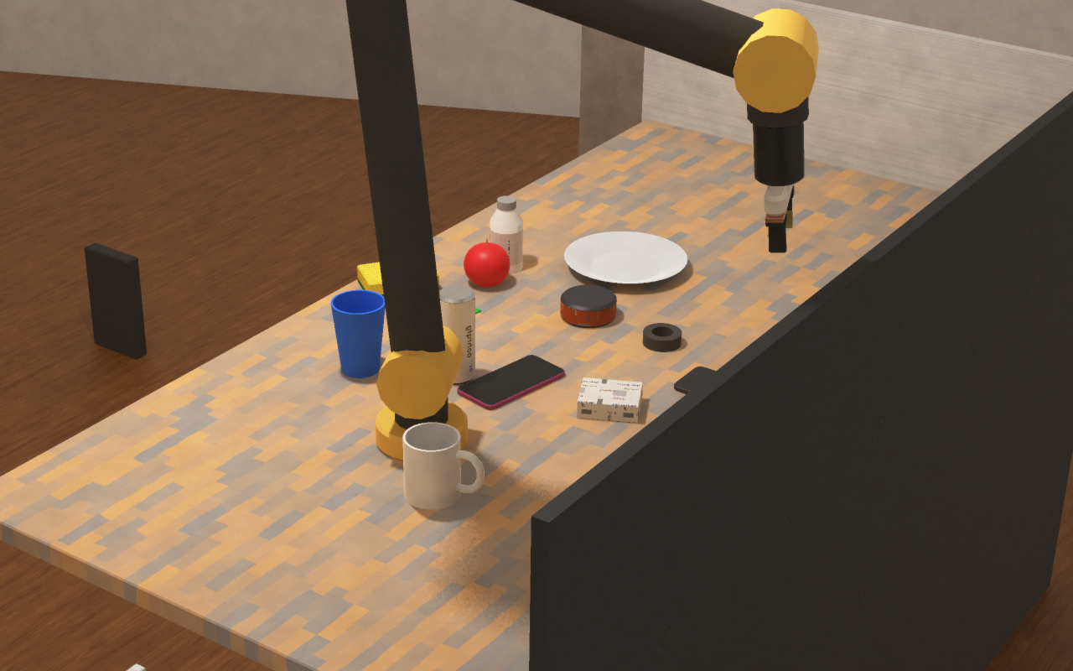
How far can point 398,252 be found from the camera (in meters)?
2.334

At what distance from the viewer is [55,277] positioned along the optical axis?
15.060ft

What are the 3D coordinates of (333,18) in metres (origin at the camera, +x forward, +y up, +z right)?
(5.623, 0.955, -0.613)

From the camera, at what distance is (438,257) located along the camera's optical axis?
9.872 ft

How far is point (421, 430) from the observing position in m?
2.370

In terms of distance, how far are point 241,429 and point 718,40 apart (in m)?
0.854

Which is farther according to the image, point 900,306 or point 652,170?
point 652,170

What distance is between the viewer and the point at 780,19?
216.0 cm

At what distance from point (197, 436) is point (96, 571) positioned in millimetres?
316

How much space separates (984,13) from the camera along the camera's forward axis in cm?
524.8

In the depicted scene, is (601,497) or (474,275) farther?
(474,275)

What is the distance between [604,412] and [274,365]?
1.615ft

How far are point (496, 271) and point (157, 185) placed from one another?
8.047 feet

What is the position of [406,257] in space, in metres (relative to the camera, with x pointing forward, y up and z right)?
(2.336, 0.098, -0.162)

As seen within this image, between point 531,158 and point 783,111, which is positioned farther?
point 531,158

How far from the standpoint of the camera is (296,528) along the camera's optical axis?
7.558 feet

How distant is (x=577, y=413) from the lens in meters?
2.552

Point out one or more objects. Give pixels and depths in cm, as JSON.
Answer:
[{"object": "phone", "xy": [510, 382], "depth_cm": 262.7}]
